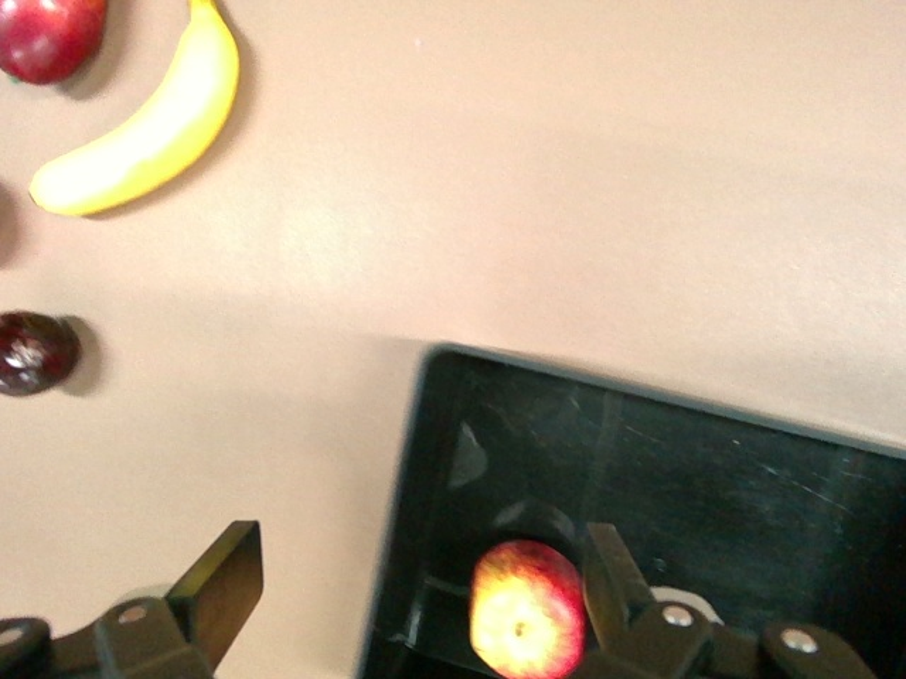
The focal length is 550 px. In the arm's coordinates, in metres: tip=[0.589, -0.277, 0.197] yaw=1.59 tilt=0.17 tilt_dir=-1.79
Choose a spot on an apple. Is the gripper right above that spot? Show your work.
Apple: pixel (528, 608)
Going straight down, the gripper lands at: (493, 425)
Offset right in the picture ~ 0.025 m
Offset up in the picture ~ -0.090 m
Picture right, in the arm's axes = (cos(yaw), sin(yaw)) = (cos(1.59), sin(1.59)) = (-0.019, 1.000)
Picture up, in the arm's axes = (-sin(yaw), cos(yaw)) = (-1.000, -0.019)
Move = offset right * picture right + offset up * picture up = 0.025 * (-0.019, 1.000) + (-0.090) * (-1.000, -0.019) = (0.090, 0.027) m
Target = tip + move = (0.589, -0.277) + (0.090, 0.027) = (0.679, -0.250) m
Distance to move = sqrt(0.090**2 + 0.027**2) = 0.094 m
Lined up (within 0.02 m)? 0.094 >= 0.02, so no
